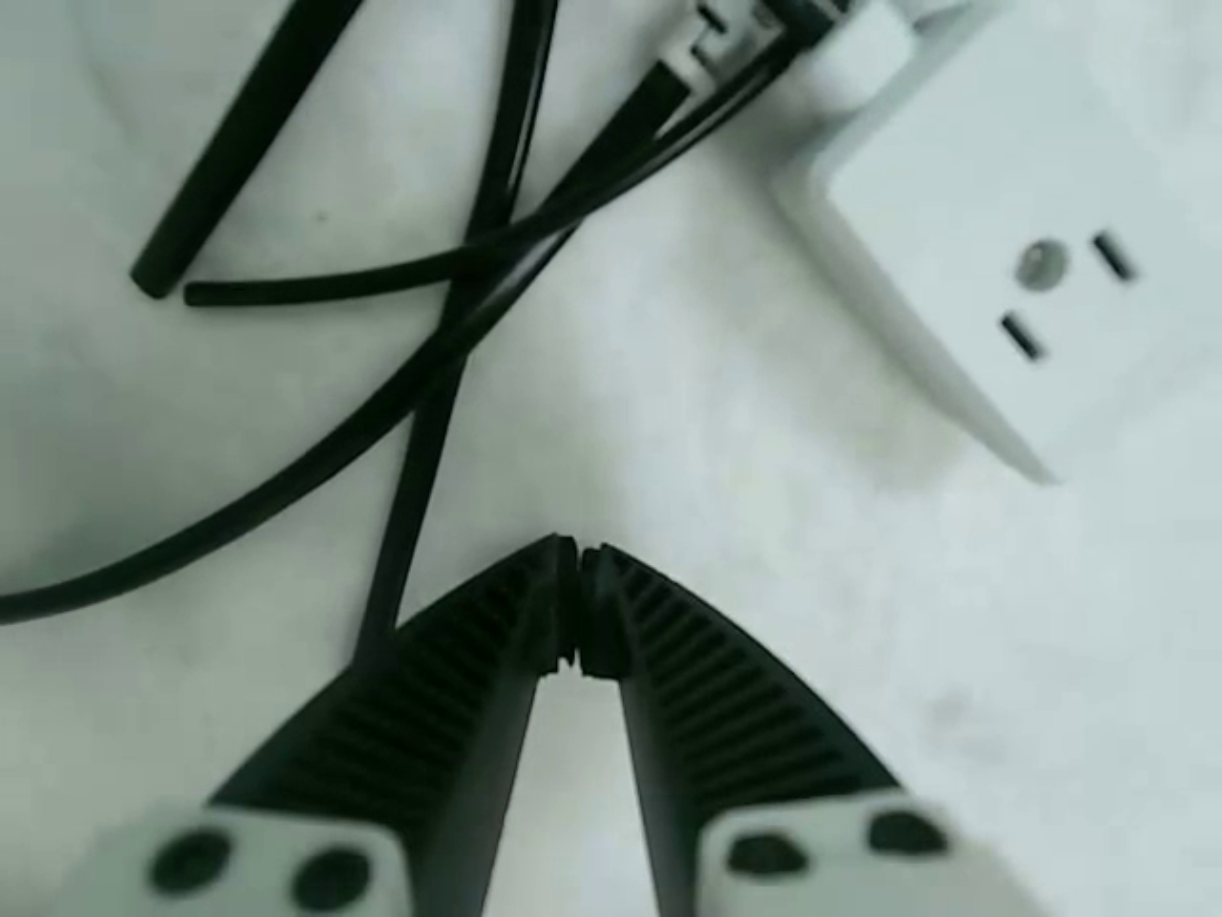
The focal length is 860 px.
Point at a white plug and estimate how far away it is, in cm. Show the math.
Position in the image: (982, 209)
Opposite edges: (883, 88), (1152, 396)
Apparent size = sqrt((1152 - 883)^2 + (396 - 88)^2) = 409 px
True size: about 4.9 cm
Distance = focal length * true size / apparent size = 860 * 4.9 / 409 = 10.3 cm
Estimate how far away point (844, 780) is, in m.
0.083
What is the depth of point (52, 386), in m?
0.127
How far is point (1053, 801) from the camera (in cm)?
15.0
